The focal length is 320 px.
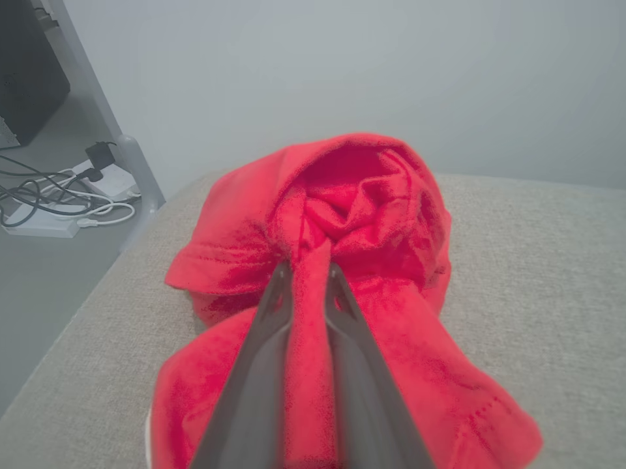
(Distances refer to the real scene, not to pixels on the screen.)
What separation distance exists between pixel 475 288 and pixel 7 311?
90.0 cm

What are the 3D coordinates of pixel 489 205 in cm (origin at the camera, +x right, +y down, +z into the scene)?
(14.2, -2.3, 25.7)

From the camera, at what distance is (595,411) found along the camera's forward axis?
0.140 m

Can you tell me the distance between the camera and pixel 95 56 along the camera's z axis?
0.520 metres

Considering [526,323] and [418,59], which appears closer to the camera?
[526,323]

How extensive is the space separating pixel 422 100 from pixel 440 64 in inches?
2.11

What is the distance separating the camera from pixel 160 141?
61.9 centimetres

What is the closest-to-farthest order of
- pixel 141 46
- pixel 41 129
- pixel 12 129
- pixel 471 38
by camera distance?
1. pixel 471 38
2. pixel 141 46
3. pixel 12 129
4. pixel 41 129

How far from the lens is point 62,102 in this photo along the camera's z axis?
1.389 metres

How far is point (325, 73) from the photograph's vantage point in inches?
18.97

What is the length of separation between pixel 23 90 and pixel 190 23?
1.145 meters

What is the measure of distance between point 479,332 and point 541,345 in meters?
0.032

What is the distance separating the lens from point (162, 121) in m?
0.588

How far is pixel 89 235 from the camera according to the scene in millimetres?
815

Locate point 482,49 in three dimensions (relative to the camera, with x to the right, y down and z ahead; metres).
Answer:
(0.223, -0.245, 0.423)

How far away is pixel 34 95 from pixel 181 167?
3.460 ft

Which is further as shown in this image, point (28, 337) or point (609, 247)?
point (28, 337)

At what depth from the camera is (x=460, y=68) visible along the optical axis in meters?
0.445

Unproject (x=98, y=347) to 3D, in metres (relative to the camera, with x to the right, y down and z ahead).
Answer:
(-0.133, 0.070, 0.193)

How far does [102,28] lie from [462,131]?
574 millimetres

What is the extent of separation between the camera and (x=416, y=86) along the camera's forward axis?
1.547 ft

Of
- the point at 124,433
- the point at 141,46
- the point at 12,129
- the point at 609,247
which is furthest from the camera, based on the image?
the point at 12,129
